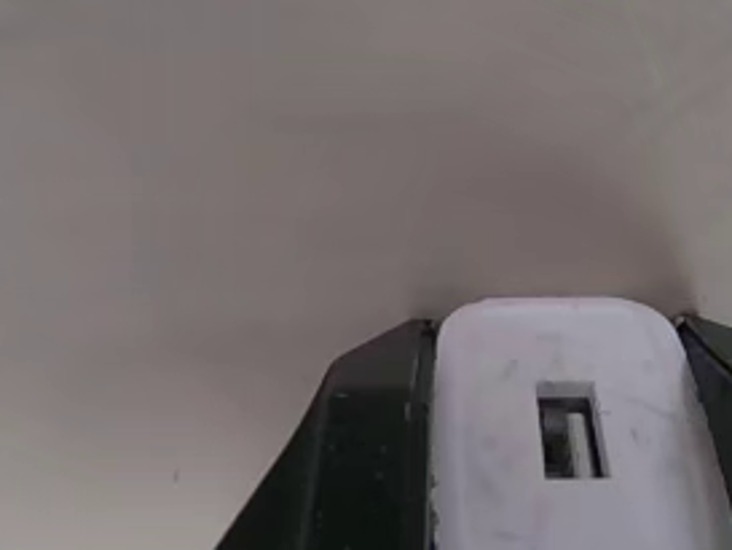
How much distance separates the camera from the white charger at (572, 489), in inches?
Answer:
3.1 inches
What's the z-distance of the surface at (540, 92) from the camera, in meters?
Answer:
0.086 meters
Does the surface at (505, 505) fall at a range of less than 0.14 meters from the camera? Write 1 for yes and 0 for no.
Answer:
1
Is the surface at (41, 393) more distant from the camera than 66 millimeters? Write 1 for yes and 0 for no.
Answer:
1
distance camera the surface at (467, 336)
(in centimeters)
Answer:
8.8 centimeters
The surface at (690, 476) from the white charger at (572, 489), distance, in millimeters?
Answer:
9 millimeters
